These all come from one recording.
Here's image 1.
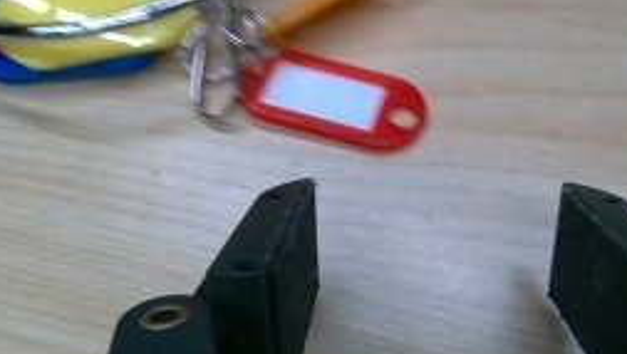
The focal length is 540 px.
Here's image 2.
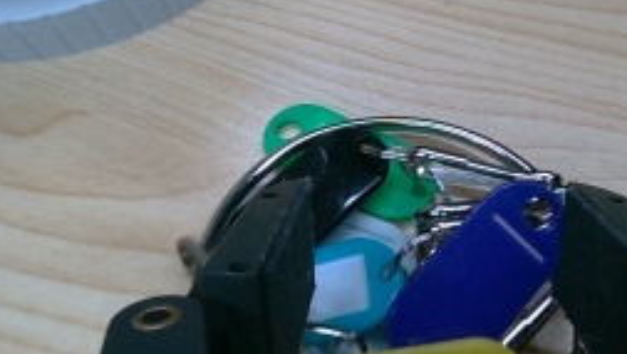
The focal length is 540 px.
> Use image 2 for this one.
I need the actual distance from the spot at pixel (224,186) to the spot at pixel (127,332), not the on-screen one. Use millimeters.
I'd say 82 mm.
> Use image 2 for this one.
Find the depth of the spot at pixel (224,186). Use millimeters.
Depth: 145 mm.
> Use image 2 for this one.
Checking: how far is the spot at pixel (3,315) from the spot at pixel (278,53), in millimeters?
Just about 97 mm.
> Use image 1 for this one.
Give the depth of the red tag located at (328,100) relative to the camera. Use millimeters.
Estimated at 136 mm.
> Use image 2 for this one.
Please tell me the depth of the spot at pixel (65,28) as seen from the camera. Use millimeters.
Roughly 166 mm.
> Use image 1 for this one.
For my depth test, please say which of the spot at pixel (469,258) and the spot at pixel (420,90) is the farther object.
That would be the spot at pixel (420,90).
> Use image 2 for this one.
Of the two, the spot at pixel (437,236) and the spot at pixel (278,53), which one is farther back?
Farther: the spot at pixel (278,53)
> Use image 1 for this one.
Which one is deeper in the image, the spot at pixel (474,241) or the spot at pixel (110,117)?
Farther: the spot at pixel (110,117)
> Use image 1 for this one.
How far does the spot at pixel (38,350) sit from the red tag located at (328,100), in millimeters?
~82 mm
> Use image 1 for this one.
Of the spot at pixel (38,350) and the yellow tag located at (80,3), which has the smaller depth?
It looks like the spot at pixel (38,350) is nearer.
